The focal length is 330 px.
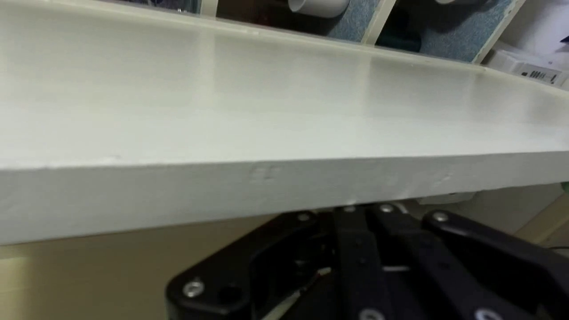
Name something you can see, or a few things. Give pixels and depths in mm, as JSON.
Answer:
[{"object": "white box", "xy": [511, 62], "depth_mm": 787}]

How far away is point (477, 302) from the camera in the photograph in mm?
73

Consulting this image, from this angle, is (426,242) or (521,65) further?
(521,65)

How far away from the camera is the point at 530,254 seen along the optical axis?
9.9cm

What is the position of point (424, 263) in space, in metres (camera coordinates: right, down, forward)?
(0.038, 0.028, 0.089)

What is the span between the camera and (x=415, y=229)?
109mm

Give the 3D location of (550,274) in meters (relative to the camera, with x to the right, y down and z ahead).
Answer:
(0.074, 0.032, 0.092)

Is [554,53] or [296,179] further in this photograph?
[554,53]

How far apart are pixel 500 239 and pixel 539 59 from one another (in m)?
1.007

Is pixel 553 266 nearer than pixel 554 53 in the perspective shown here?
Yes

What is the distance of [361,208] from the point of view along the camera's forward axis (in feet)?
0.427

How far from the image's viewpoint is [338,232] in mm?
106

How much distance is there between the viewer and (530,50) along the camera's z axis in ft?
2.990

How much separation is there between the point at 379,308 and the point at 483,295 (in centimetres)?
2.5

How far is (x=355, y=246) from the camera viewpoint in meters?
0.096

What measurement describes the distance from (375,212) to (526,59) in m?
0.935

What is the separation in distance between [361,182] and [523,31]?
109.3 cm

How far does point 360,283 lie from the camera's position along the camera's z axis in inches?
3.13
